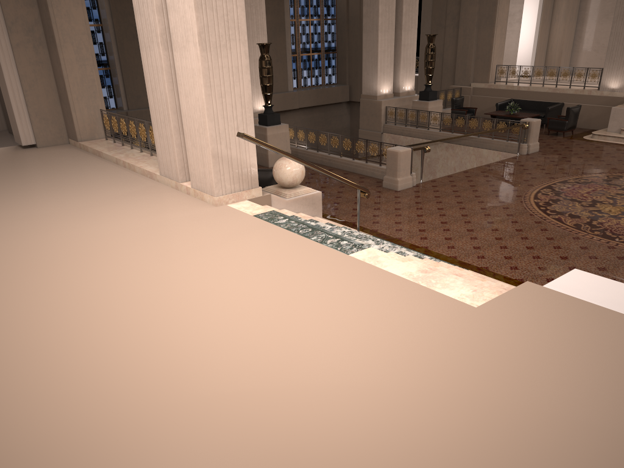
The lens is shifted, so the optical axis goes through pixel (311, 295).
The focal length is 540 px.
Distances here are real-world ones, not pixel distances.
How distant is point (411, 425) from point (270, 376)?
1.02m

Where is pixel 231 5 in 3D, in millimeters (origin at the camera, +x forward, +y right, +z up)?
(6441, -969, 3485)

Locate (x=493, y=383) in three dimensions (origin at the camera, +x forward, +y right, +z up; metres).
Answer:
(3.50, 1.18, -0.57)

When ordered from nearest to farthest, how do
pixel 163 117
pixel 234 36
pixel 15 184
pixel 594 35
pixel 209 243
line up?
pixel 209 243 → pixel 234 36 → pixel 163 117 → pixel 15 184 → pixel 594 35

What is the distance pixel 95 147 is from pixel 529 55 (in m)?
18.2

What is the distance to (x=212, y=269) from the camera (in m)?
5.33

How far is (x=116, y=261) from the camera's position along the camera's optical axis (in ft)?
18.4

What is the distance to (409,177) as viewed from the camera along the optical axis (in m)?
11.2

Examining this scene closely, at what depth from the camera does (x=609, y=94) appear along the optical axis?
629 inches

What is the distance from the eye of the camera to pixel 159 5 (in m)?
6.92

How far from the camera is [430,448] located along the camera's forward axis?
2980 mm

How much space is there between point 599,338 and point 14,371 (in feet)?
13.9

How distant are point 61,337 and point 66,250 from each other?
6.65ft

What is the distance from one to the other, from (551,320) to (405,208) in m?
6.09

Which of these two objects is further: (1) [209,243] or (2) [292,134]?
(2) [292,134]

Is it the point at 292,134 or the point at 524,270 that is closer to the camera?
the point at 524,270

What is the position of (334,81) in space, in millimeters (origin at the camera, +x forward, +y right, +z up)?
(24778, 1027, 9861)

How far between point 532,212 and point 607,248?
1885mm

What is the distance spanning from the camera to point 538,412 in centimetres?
323

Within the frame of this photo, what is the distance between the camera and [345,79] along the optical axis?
24412 millimetres

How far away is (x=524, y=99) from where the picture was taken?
18.0 m

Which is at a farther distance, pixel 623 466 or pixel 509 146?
pixel 509 146

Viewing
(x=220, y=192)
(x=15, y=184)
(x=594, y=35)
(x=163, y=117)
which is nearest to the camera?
(x=220, y=192)
